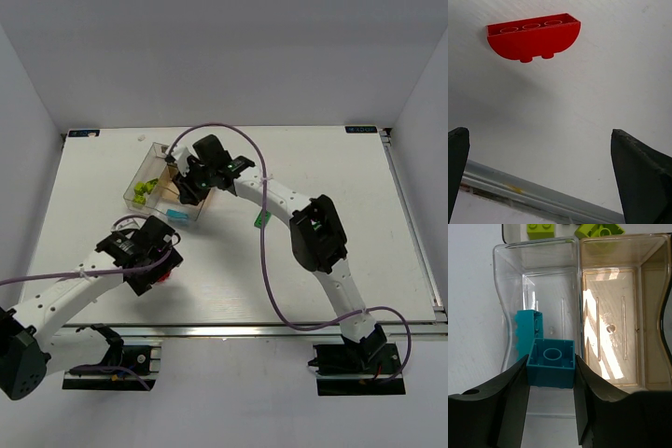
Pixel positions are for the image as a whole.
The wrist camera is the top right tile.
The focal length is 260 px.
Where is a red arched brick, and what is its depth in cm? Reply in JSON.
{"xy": [534, 39], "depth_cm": 17.5}
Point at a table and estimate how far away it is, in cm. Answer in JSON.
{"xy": [671, 43], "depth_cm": 23.6}
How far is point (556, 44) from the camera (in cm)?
18.0
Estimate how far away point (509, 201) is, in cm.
29.3
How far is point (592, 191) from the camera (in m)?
0.313
